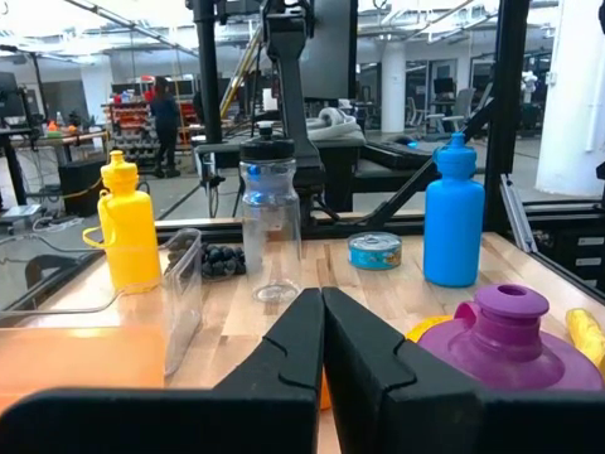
| viewer distance to the purple bottle at x=516, y=337 | 21.1cm |
| camera-to-spot at pixel x=380, y=324 distance | 8.1cm |
| distance from camera to the spot at pixel x=479, y=136 | 76.8cm |
| depth reading for the spot at pixel x=325, y=117 | 113.4cm |
| the spot at pixel x=325, y=117–the purple bottle at x=516, y=337 distance | 99.1cm |
